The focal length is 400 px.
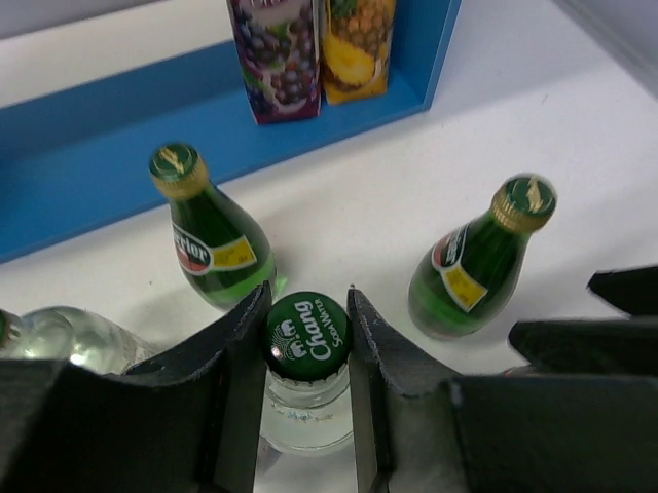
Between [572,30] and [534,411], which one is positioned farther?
[572,30]

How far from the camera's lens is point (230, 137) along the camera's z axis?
43.8 cm

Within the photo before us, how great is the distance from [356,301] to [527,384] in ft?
0.337

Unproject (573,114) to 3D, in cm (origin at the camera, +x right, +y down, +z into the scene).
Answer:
(28.5, -15.6, 46.2)

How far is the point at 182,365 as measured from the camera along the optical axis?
76 millimetres

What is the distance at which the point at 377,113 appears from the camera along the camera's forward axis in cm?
45.0

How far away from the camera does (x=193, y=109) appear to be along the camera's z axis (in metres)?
0.456

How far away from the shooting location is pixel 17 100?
47.1cm

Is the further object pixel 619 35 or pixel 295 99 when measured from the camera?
pixel 619 35

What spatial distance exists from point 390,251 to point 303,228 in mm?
88

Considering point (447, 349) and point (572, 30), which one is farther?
point (572, 30)

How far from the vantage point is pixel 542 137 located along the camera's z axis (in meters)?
0.447

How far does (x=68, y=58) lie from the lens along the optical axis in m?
0.504

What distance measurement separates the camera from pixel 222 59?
0.491 meters

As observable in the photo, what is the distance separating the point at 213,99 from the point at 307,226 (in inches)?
7.79

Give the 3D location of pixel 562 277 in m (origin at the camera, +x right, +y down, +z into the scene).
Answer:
(0.221, 0.027, 0.374)

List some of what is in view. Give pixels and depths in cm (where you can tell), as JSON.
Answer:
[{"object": "purple carton", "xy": [276, 57], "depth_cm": 35.6}, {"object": "clear bottle", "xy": [305, 416]}, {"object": "shelf", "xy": [93, 164], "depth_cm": 42.4}, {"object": "yellow carton", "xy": [357, 45], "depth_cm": 38.4}]

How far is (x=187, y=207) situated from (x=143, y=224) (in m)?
0.207
